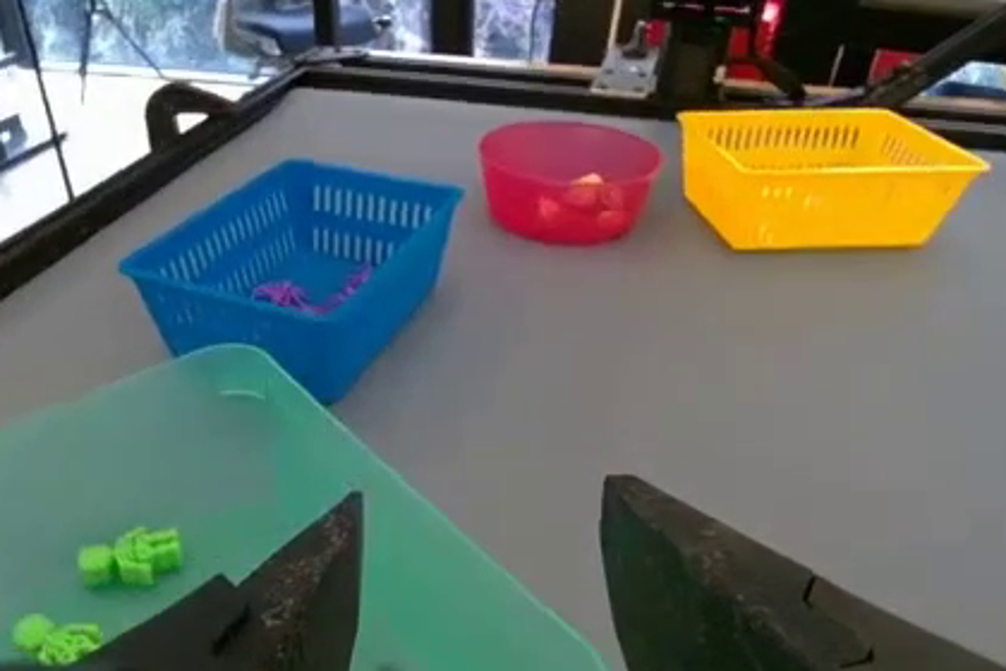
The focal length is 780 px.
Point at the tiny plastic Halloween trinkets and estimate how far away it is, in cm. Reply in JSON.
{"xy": [125, 559], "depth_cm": 26.4}
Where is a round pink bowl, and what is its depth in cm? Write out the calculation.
Location: (523, 195)
Opposite edges: (482, 183), (650, 183)
Apparent size = 650 − 482 = 168 px
Actual size ≈ 10.1 cm
Depth = focal length × actual size / apparent size = 780 × 10.1 / 168 = 46.9 cm
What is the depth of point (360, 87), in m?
0.751
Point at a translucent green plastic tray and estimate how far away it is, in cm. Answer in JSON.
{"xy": [264, 375], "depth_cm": 27.0}
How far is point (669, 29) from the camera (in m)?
0.664
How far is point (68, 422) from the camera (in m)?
0.254
